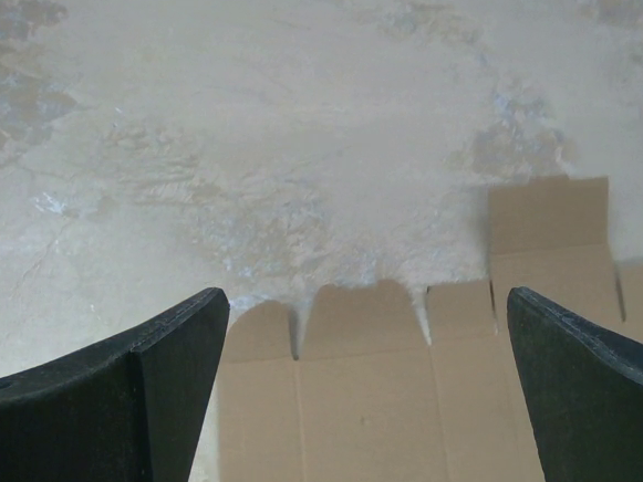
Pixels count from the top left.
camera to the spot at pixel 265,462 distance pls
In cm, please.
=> Approx. 30.1 cm.
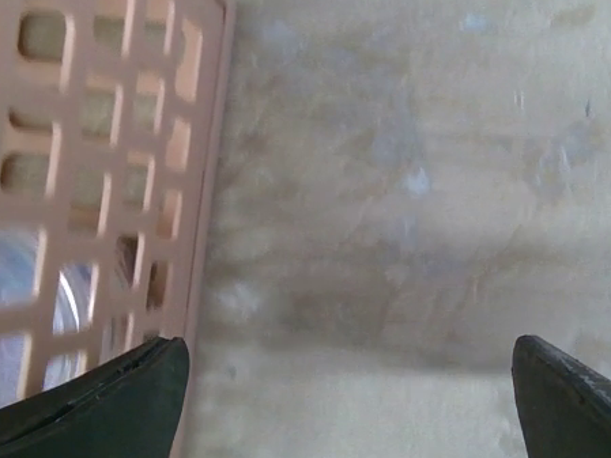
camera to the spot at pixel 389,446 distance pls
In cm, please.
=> Approx. 18.2 cm.
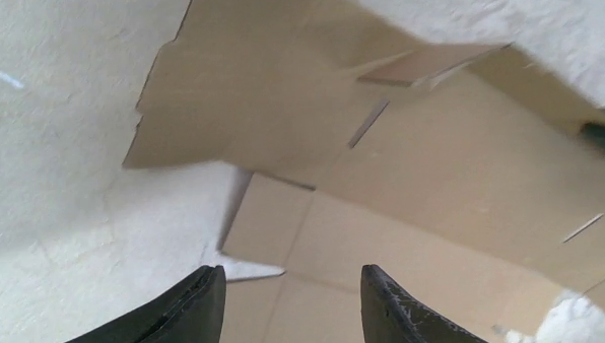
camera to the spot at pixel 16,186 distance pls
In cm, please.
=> Approx. 17.3 cm.
